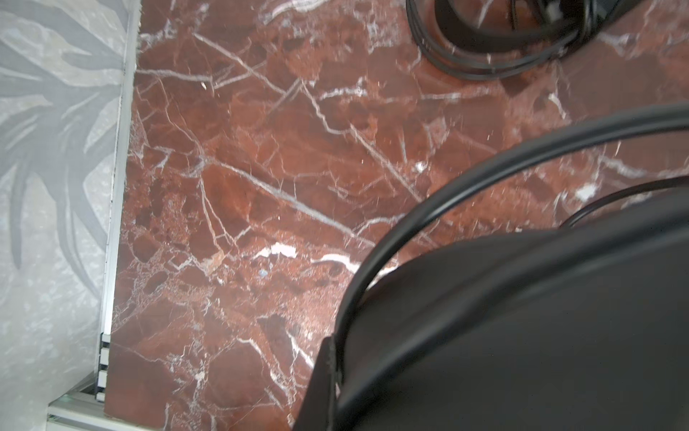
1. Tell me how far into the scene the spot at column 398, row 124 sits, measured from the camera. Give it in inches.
It's 10.9 in away.
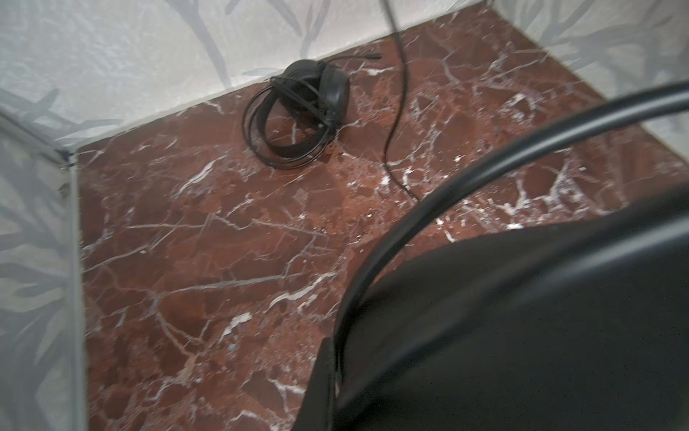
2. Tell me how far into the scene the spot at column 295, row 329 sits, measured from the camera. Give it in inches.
It's 14.6 in away.
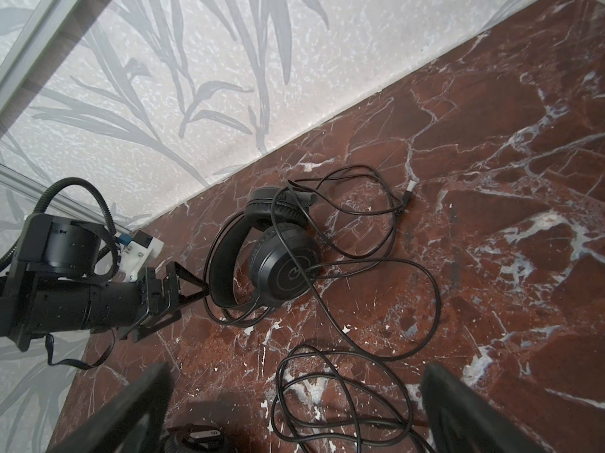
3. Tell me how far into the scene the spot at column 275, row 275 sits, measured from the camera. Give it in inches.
It's 11.8 in away.
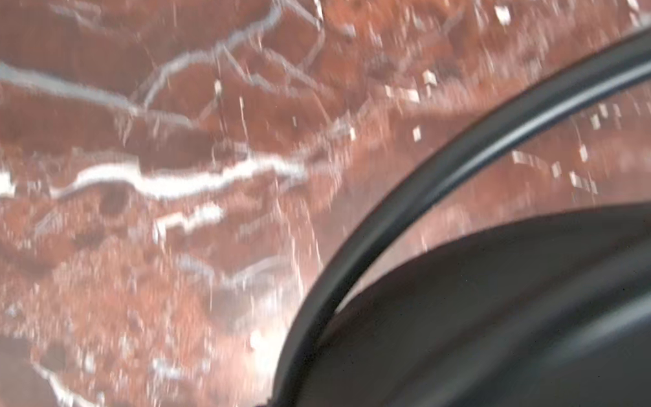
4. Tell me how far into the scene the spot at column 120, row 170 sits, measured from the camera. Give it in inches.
It's 8.2 in away.
